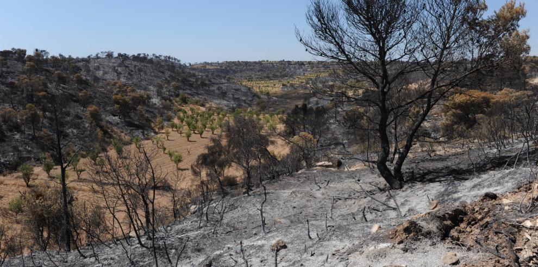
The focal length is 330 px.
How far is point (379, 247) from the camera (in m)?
4.781
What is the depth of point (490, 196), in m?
5.117
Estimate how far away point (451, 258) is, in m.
3.920
